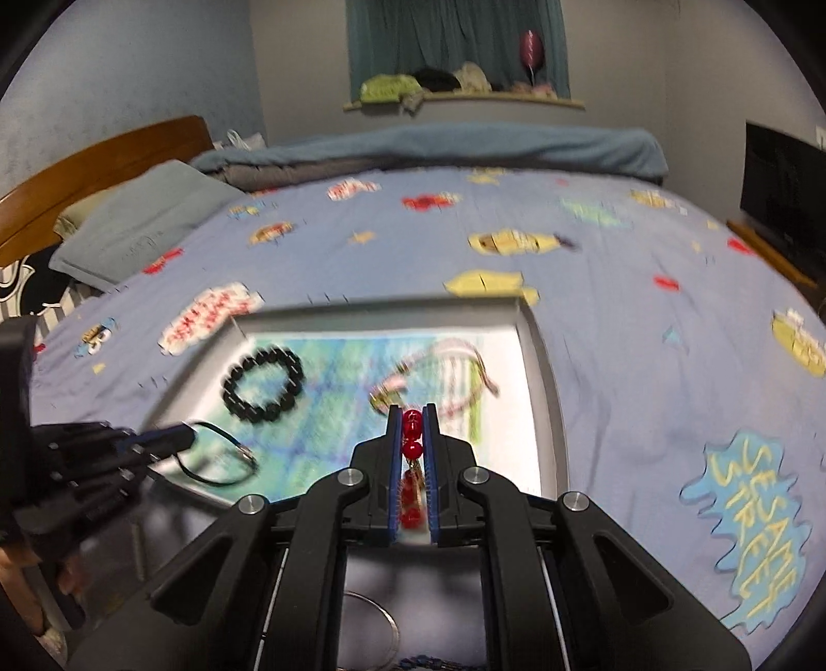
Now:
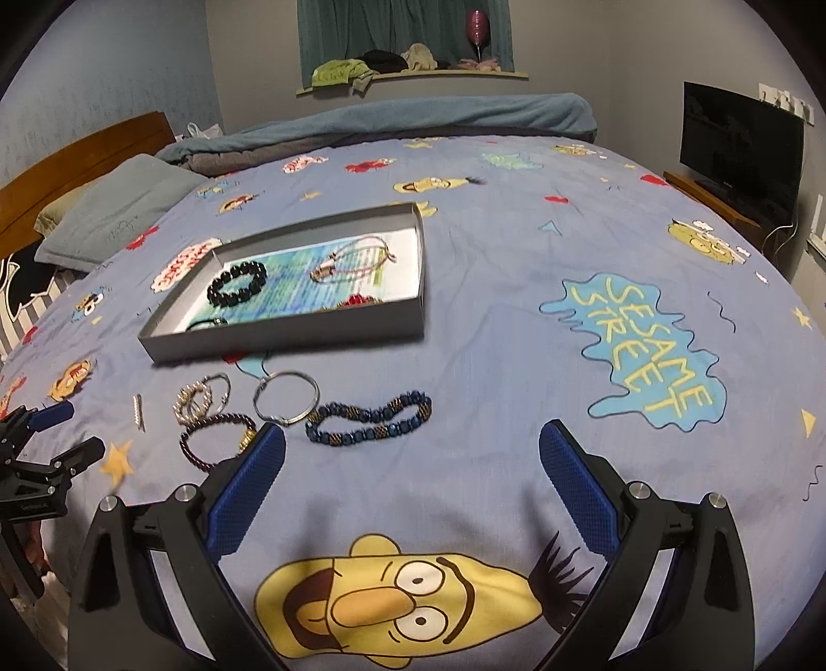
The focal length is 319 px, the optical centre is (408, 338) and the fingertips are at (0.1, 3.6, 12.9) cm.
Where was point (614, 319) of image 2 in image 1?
[746, 504]
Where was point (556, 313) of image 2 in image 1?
[696, 502]
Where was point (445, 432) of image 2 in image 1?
out of view
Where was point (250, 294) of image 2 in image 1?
[280, 410]
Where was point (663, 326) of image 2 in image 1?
[781, 500]
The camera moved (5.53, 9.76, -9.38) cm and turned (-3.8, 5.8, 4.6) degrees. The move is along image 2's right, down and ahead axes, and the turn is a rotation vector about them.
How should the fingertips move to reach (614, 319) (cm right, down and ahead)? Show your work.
In image 1: (746, 504)
Lens distortion: too large to triangulate
Depth ≈ 21.1 cm
Right of the camera ≈ 16.1 cm
Down from the camera ≈ -1.5 cm
Offset = (right, down, depth) - fingertips = (16.1, -1.5, 21.1) - (0.1, 3.6, 12.9) = (16.0, -5.1, 8.2) cm
Is that point where the fingertips would close? no
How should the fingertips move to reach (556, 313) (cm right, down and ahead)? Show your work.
In image 1: (696, 502)
Lens distortion: too large to triangulate
Depth ≈ 22.7 cm
Right of the camera ≈ 11.4 cm
Down from the camera ≈ -1.9 cm
Offset = (right, down, depth) - fingertips = (11.4, -1.9, 22.7) - (0.1, 3.6, 12.9) = (11.3, -5.5, 9.8) cm
Is that point where the fingertips would close? no
